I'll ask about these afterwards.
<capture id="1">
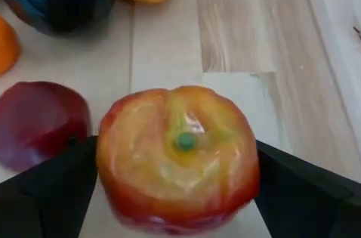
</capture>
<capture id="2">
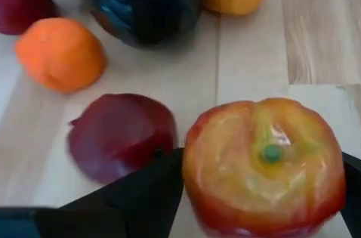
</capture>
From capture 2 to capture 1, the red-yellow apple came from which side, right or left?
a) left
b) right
b
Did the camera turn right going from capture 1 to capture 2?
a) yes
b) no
b
